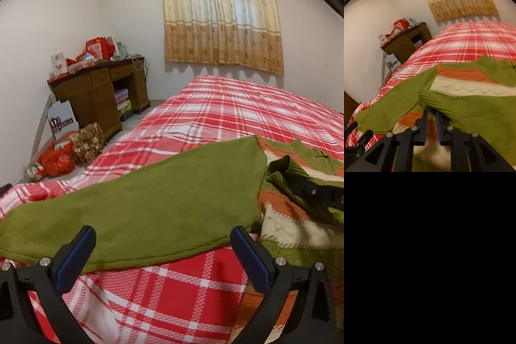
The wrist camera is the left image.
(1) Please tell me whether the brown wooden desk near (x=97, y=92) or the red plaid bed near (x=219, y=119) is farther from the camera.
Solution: The brown wooden desk.
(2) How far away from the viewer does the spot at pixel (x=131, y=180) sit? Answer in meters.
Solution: 0.20m.
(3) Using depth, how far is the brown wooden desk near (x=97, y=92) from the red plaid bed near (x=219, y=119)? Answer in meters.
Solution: 1.25m.
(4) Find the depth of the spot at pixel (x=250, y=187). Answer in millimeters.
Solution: 177mm.
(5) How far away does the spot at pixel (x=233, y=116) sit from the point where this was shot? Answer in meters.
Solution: 0.38m.
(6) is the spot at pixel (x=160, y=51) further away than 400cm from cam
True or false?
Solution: False.
